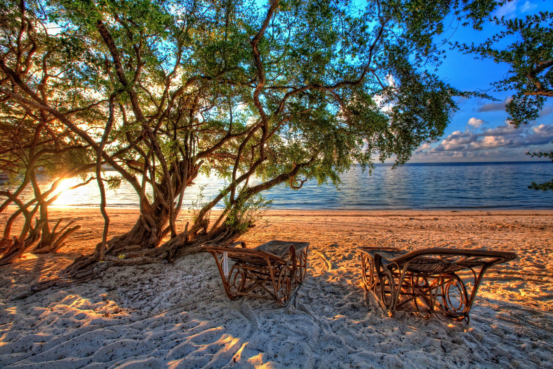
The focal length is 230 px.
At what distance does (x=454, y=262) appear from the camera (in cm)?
266

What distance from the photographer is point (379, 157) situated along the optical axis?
19.1 ft

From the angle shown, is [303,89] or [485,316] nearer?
[485,316]

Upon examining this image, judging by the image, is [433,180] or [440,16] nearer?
[440,16]

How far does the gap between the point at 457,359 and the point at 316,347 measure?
4.55ft

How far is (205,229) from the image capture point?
6.15 m

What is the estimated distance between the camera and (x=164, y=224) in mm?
6113

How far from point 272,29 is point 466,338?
568 cm

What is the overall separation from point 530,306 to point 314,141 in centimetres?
483

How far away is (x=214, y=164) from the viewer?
8.04 metres

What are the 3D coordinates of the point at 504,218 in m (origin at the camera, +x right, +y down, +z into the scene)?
(13.02, 1.97, 13.17)

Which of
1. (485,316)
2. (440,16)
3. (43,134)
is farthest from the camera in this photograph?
(43,134)

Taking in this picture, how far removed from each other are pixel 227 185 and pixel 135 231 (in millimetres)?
2994

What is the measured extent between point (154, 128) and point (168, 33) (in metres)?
1.93

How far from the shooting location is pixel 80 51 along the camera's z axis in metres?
4.12

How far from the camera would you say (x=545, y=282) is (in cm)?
421

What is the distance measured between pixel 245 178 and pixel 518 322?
17.6ft

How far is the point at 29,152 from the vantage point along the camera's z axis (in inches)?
233

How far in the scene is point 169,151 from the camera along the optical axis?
5141mm

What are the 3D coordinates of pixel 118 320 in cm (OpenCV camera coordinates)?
(-215, 184, 312)

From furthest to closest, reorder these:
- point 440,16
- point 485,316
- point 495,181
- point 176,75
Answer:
point 495,181
point 176,75
point 440,16
point 485,316

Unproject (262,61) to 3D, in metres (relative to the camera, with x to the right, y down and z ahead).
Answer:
(-0.30, -2.63, 4.93)

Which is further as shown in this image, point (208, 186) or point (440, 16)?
point (208, 186)
